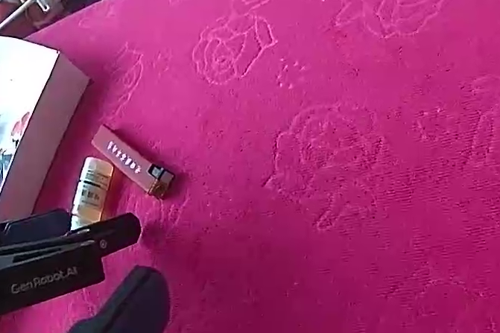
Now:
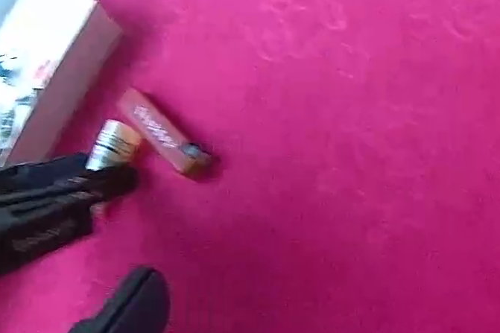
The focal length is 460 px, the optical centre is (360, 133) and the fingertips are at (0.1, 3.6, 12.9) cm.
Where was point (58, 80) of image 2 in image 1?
[34, 130]
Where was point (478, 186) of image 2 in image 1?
[417, 168]
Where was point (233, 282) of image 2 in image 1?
[207, 284]
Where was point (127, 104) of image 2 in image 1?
[100, 142]
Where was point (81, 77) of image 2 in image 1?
[56, 124]
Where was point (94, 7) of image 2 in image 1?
[60, 59]
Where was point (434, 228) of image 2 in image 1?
[378, 210]
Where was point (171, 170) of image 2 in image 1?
[142, 194]
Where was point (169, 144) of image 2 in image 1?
[139, 170]
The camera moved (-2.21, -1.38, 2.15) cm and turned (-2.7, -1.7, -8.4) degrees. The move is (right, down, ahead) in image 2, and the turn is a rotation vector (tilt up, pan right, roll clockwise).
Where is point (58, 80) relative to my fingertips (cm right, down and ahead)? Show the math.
In image 1: (34, 130)
Lens distortion: too large to triangulate
Depth ≈ 25.9 cm
Right of the camera ≈ -20.3 cm
Down from the camera ≈ -3.6 cm
From the fingertips = (right, down, depth) - fingertips = (-20.3, -3.6, 25.9) - (0.1, 3.6, 12.9) = (-20.4, -7.2, 13.0) cm
Between the fingers? no
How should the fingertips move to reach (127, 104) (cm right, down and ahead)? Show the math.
In image 1: (100, 142)
Lens distortion: too large to triangulate
Depth ≈ 25.4 cm
Right of the camera ≈ -14.2 cm
Down from the camera ≈ -1.7 cm
From the fingertips = (right, down, depth) - fingertips = (-14.2, -1.7, 25.4) - (0.1, 3.6, 12.9) = (-14.3, -5.3, 12.5) cm
Between the fingers? no
